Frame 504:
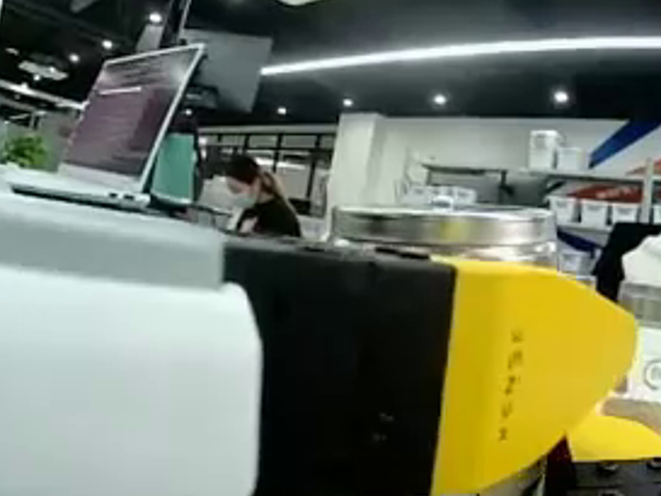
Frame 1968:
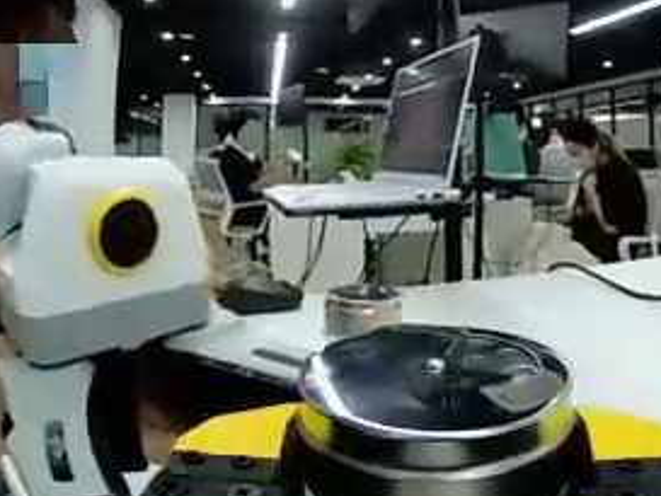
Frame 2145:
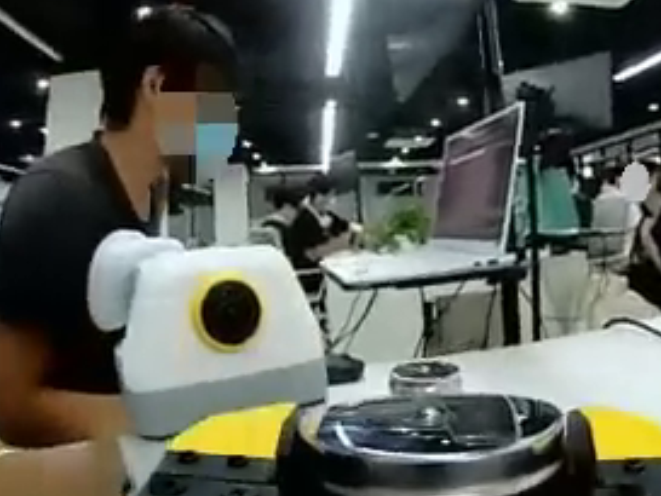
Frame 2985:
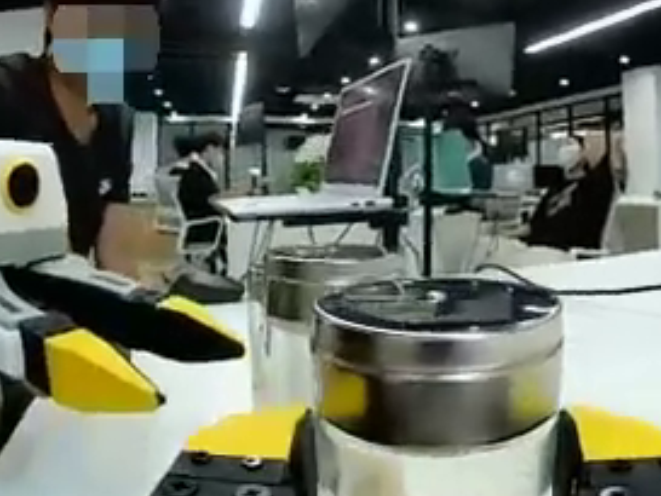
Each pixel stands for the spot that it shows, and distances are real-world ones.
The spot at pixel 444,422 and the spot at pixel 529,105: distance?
617 centimetres

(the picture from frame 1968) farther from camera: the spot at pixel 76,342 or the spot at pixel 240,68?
the spot at pixel 240,68

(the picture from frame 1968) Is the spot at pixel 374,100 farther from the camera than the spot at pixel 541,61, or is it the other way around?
the spot at pixel 374,100

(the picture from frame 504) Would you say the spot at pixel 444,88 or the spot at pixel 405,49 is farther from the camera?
the spot at pixel 444,88

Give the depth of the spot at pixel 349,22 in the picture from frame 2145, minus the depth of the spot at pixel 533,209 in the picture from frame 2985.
158 centimetres

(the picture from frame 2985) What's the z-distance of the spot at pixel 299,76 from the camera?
567 centimetres

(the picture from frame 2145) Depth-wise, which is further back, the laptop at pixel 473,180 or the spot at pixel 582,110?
the spot at pixel 582,110

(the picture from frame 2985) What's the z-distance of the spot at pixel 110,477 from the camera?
23 centimetres

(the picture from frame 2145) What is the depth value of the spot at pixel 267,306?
18 centimetres

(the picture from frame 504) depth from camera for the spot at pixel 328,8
416 centimetres

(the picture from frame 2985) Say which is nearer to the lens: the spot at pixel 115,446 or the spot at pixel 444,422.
the spot at pixel 444,422

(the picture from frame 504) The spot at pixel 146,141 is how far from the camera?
70 centimetres

